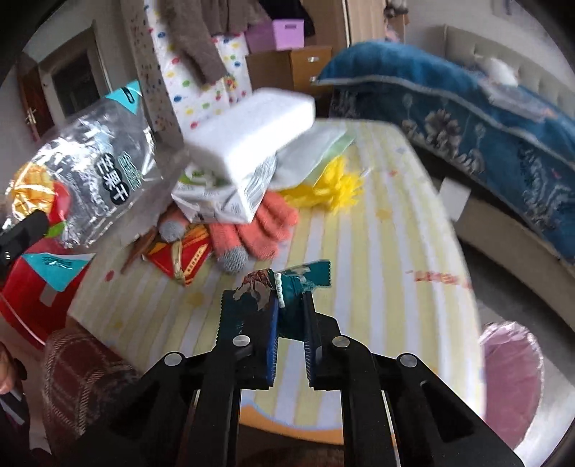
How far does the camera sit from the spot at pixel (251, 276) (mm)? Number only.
133
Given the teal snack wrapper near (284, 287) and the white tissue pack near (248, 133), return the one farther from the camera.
white tissue pack
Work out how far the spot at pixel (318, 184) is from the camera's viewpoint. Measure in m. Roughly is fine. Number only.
0.19
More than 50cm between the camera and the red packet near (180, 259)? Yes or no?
no
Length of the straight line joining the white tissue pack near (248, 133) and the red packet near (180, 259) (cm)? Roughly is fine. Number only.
12
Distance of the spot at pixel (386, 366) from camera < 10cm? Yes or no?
yes
